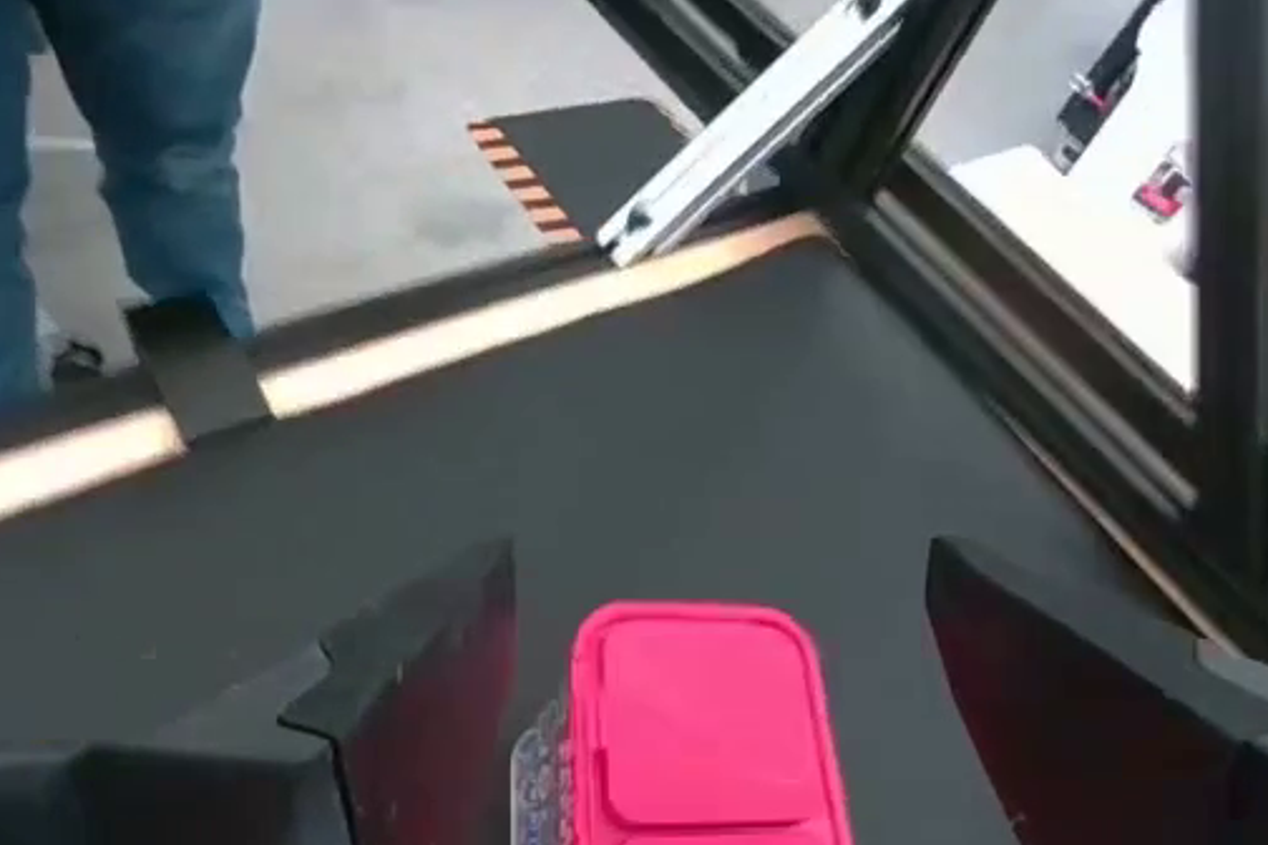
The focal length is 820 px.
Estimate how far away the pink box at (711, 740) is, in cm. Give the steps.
Real span ≈ 4.7 cm
Edge pixels: (567, 740), (834, 740)
Span in pixels = 834 - 567 = 267 px
Distance from the camera = focal length * real span / span in pixels = 820 * 4.7 / 267 = 14.4 cm
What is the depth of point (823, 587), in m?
0.262
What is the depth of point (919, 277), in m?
0.352
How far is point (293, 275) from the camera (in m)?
1.297
